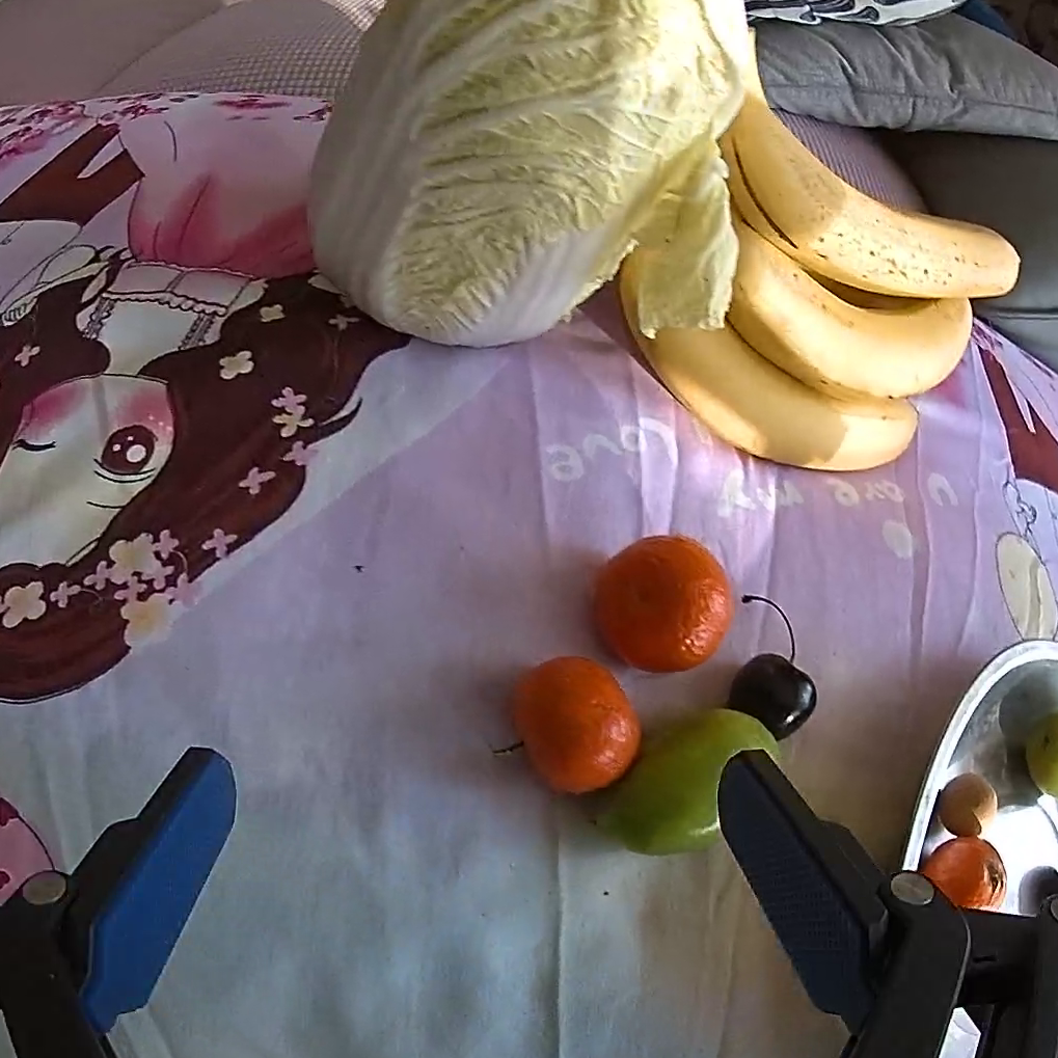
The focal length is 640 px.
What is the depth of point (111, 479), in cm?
18.7
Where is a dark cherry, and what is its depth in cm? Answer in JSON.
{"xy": [772, 689], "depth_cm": 17.6}
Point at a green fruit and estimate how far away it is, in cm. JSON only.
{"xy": [662, 807], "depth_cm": 15.1}
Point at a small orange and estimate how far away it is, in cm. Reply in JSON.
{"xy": [662, 604], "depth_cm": 16.7}
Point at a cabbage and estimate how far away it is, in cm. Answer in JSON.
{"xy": [541, 93], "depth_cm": 11.4}
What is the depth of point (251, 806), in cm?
15.8
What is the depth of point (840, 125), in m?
0.386
